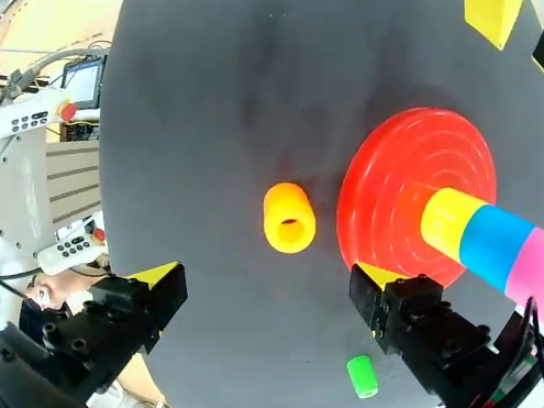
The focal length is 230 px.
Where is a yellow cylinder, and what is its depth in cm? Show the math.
Pixel: (288, 214)
Edges: (264, 218), (314, 218)
Size in the image = 314 - 264 = 50 px
Physical size ≈ 2.6 cm
Depth = focal length × physical size / size in the image = 230 × 2.6 / 50 = 12.0 cm
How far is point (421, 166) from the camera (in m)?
0.14
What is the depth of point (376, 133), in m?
0.15
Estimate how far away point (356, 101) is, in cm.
15.5
